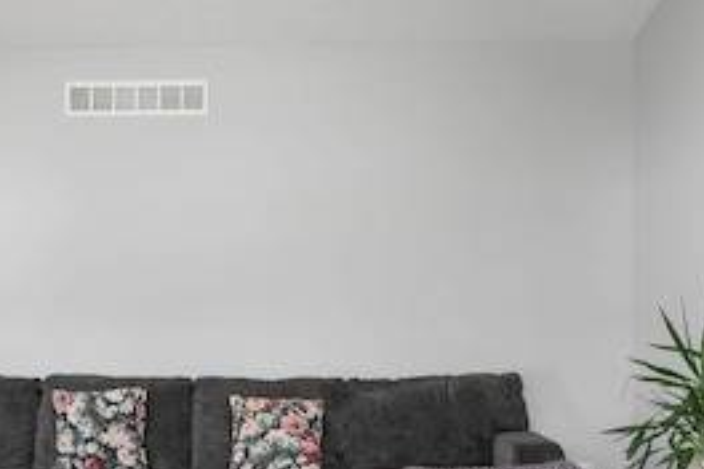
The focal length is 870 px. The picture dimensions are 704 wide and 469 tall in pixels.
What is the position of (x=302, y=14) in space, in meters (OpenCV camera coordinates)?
(-0.27, -1.11, 4.61)

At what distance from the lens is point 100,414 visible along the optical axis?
3999 millimetres

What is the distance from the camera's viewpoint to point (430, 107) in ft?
16.3

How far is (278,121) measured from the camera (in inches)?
192

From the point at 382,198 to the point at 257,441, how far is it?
1.57 metres

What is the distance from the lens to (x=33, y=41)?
4733mm

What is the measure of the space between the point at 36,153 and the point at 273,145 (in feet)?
4.35

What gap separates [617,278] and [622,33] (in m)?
1.31

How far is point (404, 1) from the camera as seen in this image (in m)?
4.57

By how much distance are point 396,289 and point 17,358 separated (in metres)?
2.14

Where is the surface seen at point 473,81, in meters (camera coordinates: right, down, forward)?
(0.64, -0.82, 4.99)

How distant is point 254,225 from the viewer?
15.7 feet

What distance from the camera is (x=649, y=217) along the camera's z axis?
4.76m

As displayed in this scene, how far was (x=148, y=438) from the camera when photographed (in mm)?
4119

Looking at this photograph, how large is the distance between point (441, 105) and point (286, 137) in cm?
87

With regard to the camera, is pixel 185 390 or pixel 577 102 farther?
pixel 577 102

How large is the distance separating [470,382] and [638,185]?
4.78ft

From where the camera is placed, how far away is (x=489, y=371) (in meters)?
4.80

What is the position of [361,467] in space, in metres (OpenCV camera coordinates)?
(0.04, 1.15, 4.18)
